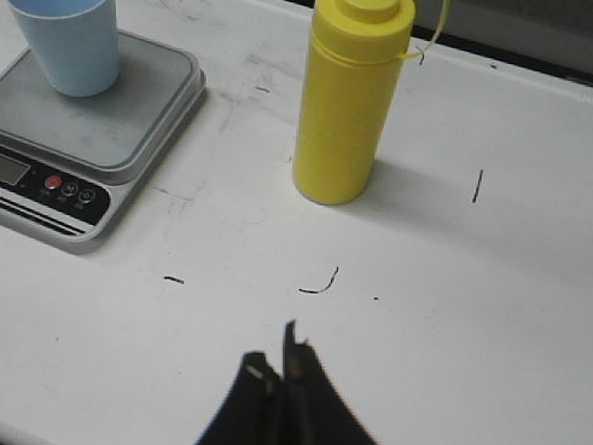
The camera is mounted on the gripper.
Operator: Is the separation between pixel column 592, row 368 and the camera under 40 inches?
Robot: Yes
Operator: Looking at this photo, what's the depth of pixel column 173, row 27? Round it.
Robot: About 23 inches
Operator: distance pixel column 592, row 368 and pixel column 283, row 140
Round it.
Robot: About 11 inches
Operator: dist pixel column 169, row 219 to pixel column 44, row 107? Round it.
Robot: About 5 inches
Operator: Depth of pixel column 283, row 140 from the viewer? Round it.
Robot: About 20 inches
Operator: How do pixel column 169, row 219 and pixel column 246, row 92 compare, which is closer to the camera?
Robot: Pixel column 169, row 219
Operator: i need the depth for pixel column 268, row 278
Round it.
Robot: About 17 inches
Operator: What distance is pixel column 44, row 107 from the camera at? Round it.
Robot: About 18 inches
